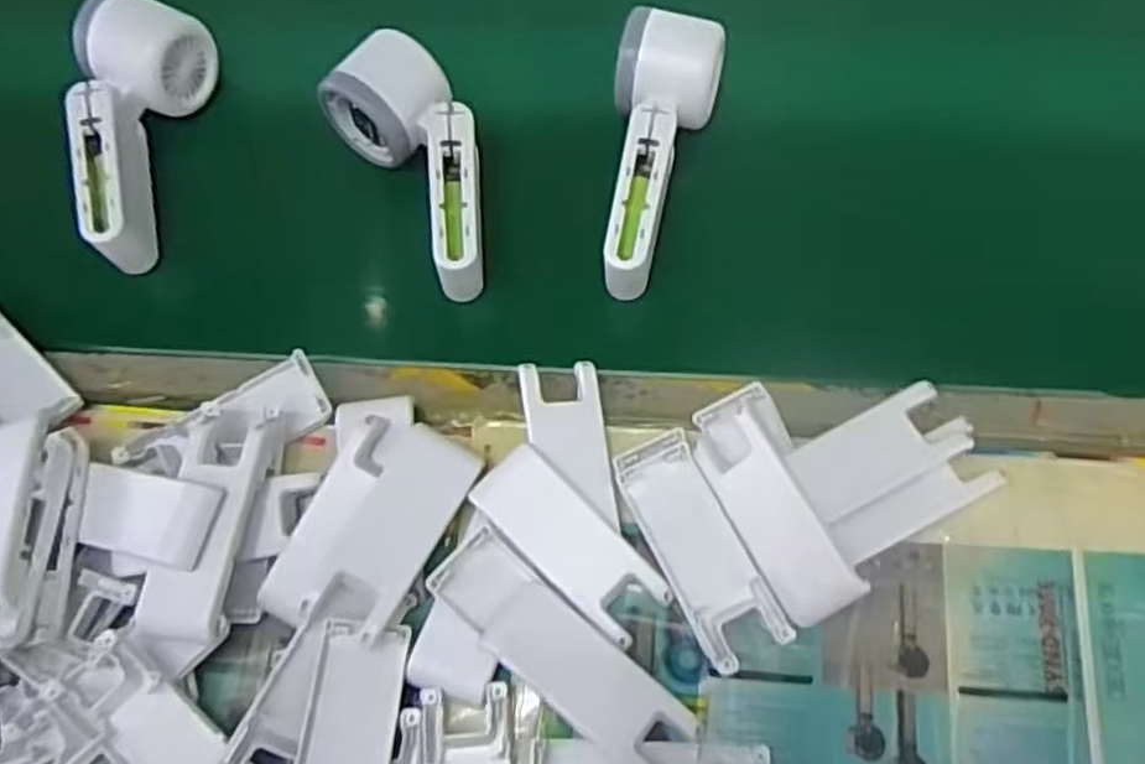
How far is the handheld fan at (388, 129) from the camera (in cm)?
48.6
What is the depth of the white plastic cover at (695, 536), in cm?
41.5
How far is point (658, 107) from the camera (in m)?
0.453
